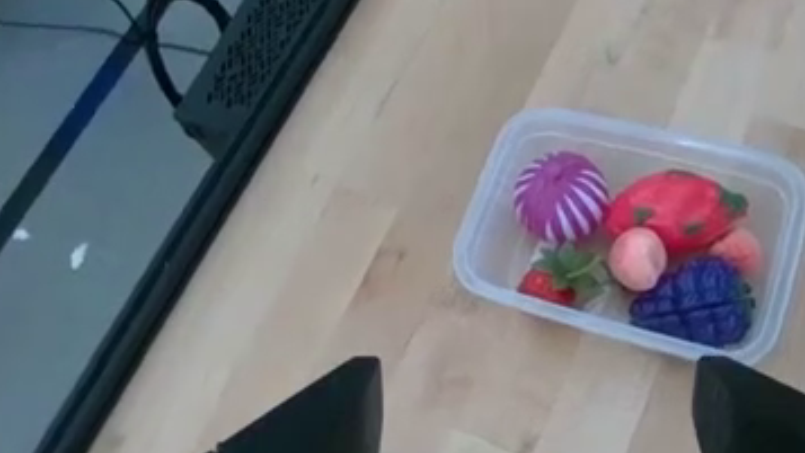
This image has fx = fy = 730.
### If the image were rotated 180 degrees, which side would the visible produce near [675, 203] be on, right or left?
Left.

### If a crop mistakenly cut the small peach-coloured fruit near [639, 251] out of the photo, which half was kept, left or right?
Left.

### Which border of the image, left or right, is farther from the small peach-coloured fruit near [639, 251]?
Left.

